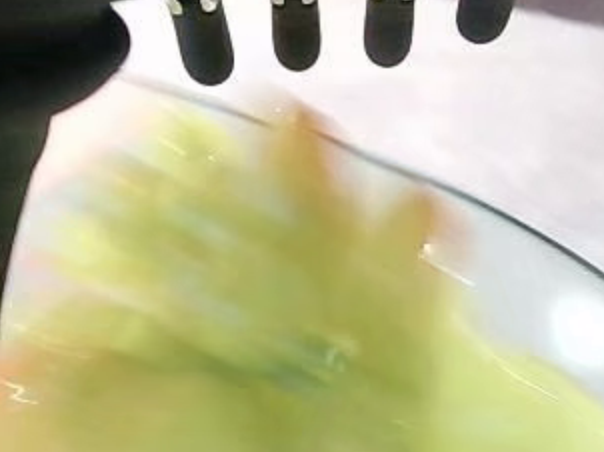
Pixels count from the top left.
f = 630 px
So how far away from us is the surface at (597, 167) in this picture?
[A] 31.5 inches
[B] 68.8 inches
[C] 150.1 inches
[A] 31.5 inches
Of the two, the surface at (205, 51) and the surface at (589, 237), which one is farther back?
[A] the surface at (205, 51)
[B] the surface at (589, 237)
[B] the surface at (589, 237)
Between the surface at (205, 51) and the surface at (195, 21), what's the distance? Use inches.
0.4 inches
